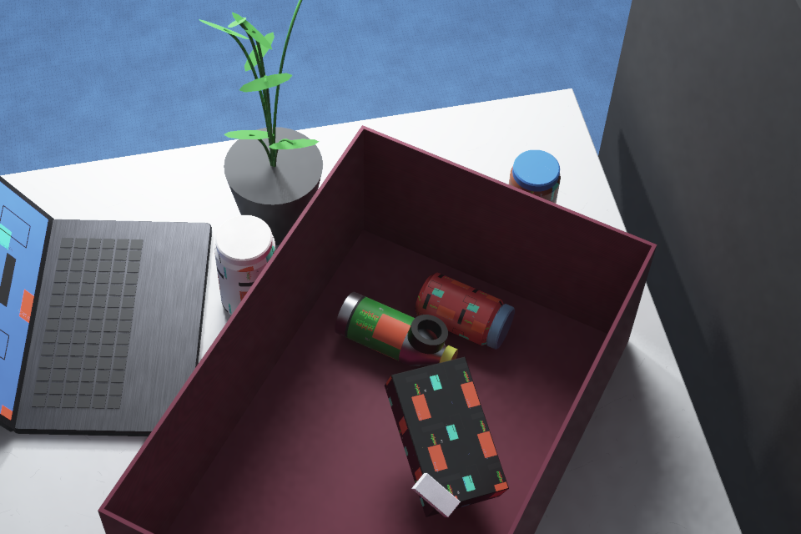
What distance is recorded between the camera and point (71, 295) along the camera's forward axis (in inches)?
75.63

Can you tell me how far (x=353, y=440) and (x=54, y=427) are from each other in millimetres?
374

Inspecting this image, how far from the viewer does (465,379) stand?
5.677 ft

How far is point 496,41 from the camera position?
122.03 inches

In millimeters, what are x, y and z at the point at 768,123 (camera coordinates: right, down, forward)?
(423, -165, 1659)

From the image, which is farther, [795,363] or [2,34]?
[2,34]

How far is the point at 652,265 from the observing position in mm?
2160

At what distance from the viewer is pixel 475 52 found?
307.9 cm

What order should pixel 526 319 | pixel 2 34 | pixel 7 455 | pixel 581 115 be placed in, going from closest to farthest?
1. pixel 7 455
2. pixel 526 319
3. pixel 581 115
4. pixel 2 34

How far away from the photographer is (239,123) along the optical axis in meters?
2.952

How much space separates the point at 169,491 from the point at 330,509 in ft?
0.661

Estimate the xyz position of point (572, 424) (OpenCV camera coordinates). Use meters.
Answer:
(0.197, 0.180, 1.653)

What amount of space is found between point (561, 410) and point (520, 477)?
0.112m

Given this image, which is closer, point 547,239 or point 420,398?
point 420,398

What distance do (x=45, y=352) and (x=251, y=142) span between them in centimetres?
38.7

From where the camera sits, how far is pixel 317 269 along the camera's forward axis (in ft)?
6.180

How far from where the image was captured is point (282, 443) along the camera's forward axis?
181.4 centimetres

